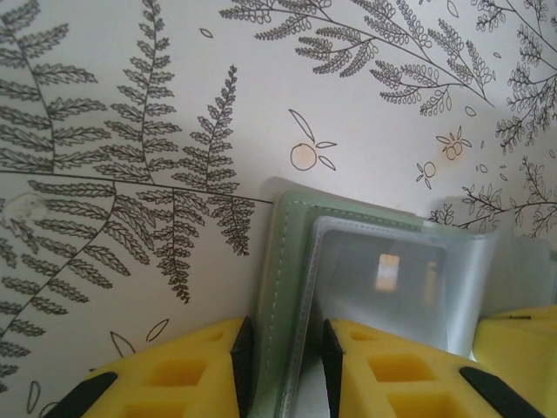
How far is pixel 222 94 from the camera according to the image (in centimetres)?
8.7

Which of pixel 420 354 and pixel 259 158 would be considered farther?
pixel 259 158

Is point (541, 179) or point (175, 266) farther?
point (541, 179)

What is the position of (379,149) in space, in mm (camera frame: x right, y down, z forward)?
(32, -20, 111)

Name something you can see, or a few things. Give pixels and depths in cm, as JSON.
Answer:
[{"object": "card holder", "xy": [291, 252], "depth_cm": 9.4}]

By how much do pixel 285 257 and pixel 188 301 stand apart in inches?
1.11

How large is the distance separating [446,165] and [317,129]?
5.7 centimetres

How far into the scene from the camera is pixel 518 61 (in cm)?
13.9

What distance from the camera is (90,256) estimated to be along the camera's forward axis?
77mm

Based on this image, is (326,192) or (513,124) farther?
(513,124)

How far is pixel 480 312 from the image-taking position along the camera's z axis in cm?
13.3

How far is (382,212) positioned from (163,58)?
0.257 feet

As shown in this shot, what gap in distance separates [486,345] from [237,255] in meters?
0.10

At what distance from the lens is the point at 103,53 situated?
0.07 meters

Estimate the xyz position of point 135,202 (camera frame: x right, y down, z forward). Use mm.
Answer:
(-35, -2, 80)

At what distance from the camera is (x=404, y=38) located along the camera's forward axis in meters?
0.11

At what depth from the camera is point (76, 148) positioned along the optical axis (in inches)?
2.91

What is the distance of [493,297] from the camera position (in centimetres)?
14.0
